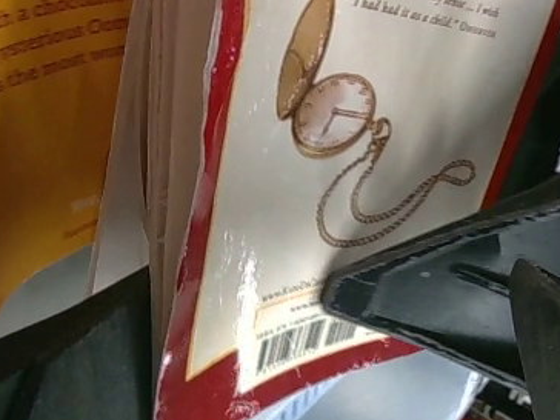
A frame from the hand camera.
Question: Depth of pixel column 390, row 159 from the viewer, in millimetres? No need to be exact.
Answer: ~154 mm

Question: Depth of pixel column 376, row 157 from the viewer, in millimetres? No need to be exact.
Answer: ~150 mm

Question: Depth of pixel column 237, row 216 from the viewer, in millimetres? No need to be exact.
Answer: ~128 mm

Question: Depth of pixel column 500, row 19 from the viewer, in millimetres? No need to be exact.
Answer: ~158 mm

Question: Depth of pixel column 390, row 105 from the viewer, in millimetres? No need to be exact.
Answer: ~146 mm

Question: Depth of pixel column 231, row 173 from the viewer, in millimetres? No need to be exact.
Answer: ~121 mm

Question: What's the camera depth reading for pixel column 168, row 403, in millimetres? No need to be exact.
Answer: ~131 mm

